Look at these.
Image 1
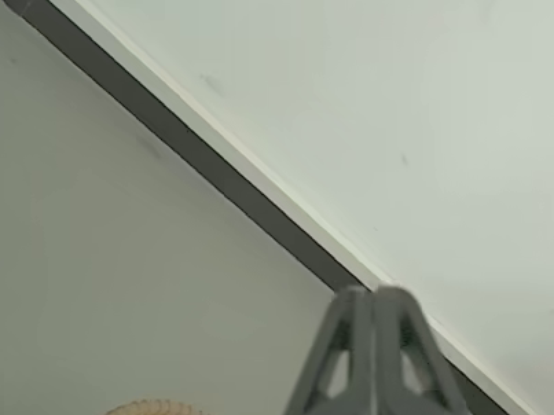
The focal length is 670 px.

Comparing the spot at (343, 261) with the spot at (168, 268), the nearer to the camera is the spot at (168, 268).
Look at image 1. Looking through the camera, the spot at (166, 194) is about 74.7 cm away.
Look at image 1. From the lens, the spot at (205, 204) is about 78.1 cm away.
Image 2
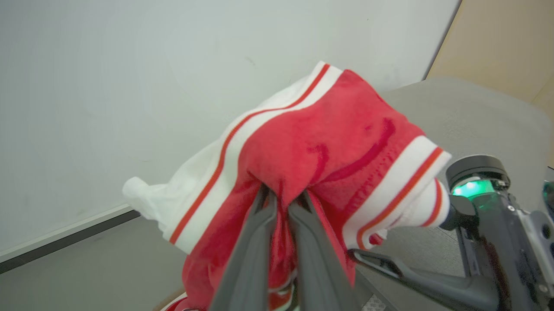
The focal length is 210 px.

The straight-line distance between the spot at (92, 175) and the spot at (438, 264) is 73.6 cm.
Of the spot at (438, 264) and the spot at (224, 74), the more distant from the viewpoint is the spot at (224, 74).
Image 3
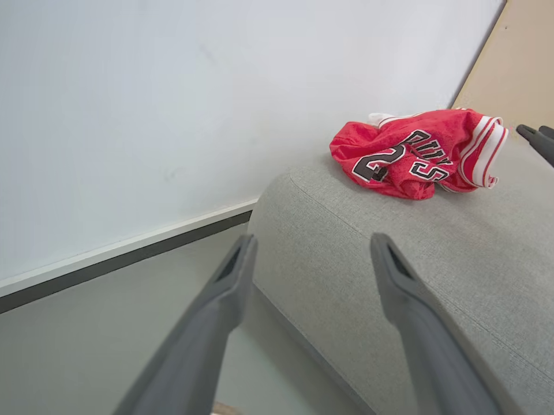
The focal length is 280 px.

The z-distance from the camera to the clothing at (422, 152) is 38.1 cm.
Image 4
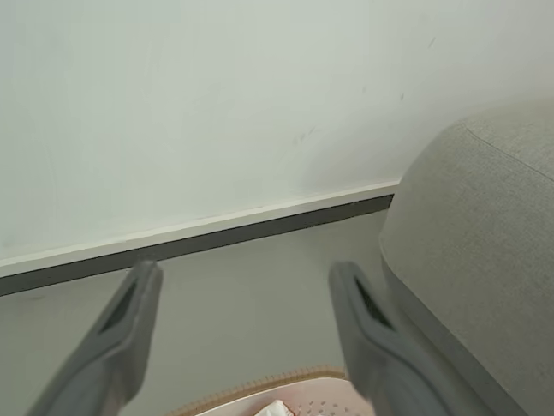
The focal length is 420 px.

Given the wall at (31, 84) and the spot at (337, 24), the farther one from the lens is the spot at (337, 24).
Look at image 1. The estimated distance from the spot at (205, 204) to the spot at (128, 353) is 22.3 cm.
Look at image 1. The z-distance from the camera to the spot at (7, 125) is 66.0 cm.
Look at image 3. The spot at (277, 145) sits 74.2 cm from the camera.
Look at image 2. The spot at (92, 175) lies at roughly 48.0 cm from the camera.
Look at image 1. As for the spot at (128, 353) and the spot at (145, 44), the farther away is the spot at (145, 44).
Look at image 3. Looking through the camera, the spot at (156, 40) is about 44.8 cm away.
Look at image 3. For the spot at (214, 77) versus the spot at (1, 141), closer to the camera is the spot at (1, 141).
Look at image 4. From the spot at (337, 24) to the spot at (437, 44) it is 21.0 cm.
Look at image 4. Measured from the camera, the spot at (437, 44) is 75.2 cm away.
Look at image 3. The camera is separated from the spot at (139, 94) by 47.3 cm.
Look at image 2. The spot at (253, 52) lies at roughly 52.4 cm from the camera.
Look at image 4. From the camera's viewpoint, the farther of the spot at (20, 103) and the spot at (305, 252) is the spot at (305, 252).
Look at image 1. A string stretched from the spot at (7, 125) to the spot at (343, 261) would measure 38.6 cm.
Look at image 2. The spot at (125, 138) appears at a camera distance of 47.9 cm.
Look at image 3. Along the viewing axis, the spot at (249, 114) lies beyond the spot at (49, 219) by 15.4 cm.
